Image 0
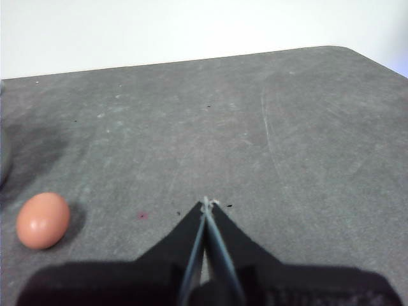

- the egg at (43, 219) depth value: 25.2 centimetres
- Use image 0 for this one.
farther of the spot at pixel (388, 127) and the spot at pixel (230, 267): The spot at pixel (388, 127)
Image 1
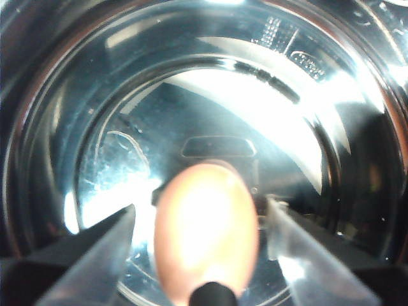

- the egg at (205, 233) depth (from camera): 9.8 centimetres
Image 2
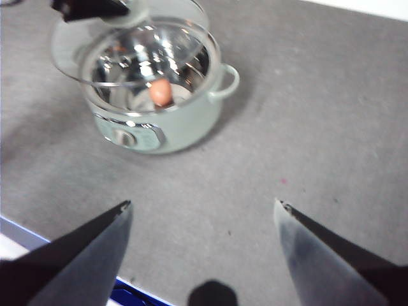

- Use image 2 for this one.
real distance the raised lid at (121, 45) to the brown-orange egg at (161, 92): 11.3 centimetres
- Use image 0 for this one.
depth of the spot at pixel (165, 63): 71.6 centimetres
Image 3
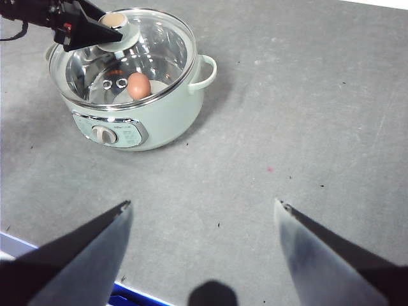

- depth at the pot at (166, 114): 45.5 centimetres
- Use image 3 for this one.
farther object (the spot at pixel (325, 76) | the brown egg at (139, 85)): The spot at pixel (325, 76)
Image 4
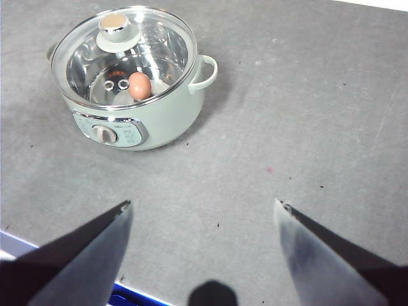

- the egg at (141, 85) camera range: 50.6 centimetres
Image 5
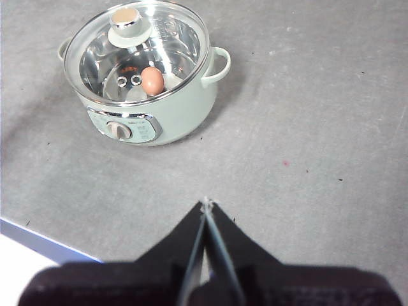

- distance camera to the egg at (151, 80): 50.3 centimetres
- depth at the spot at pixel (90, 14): 73.9 centimetres
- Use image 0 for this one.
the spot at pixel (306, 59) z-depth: 66.7 centimetres
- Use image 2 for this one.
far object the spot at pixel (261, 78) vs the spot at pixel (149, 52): The spot at pixel (261, 78)
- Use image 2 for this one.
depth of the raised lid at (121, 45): 52.0 centimetres
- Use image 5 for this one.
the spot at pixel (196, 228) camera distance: 10.1 centimetres
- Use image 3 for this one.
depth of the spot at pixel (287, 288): 40.7 centimetres
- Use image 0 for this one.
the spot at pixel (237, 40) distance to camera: 70.1 centimetres
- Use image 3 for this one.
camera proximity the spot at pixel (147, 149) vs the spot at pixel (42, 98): The spot at pixel (147, 149)
